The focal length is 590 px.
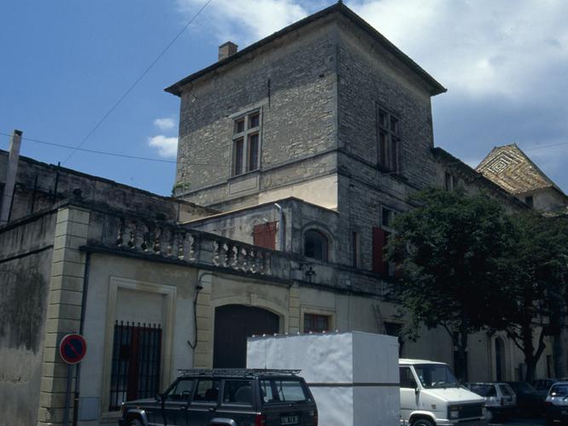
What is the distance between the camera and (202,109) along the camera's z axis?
28202 mm

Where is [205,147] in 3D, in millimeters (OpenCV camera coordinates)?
(-3630, -3044, 27438)

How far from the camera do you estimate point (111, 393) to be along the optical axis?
13006mm

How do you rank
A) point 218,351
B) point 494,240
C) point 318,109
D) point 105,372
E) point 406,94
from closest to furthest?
point 105,372 → point 218,351 → point 494,240 → point 318,109 → point 406,94

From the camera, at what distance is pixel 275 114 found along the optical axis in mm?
24829

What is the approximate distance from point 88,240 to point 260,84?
48.4 ft

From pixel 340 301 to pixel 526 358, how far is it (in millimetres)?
12199

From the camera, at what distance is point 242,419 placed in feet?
31.6

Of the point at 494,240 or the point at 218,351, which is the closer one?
the point at 218,351

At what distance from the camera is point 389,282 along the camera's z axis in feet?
76.4

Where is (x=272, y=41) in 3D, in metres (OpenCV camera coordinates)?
(-0.51, -7.40, 25.46)

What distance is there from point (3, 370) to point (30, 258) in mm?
2587

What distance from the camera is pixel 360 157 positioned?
23.2m

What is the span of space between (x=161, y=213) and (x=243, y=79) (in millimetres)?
7729

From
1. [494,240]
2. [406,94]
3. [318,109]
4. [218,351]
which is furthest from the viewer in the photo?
[406,94]

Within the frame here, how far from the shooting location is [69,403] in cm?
1192

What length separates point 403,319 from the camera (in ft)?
78.1

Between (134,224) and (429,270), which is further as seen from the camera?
(429,270)

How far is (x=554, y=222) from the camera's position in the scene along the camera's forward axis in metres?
26.6

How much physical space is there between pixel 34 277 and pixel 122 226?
2.18 metres

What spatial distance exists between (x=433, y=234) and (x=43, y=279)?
12203 mm

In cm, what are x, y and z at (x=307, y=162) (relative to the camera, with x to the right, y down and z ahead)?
(93, -196, 2293)

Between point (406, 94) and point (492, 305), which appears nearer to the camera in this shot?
point (492, 305)
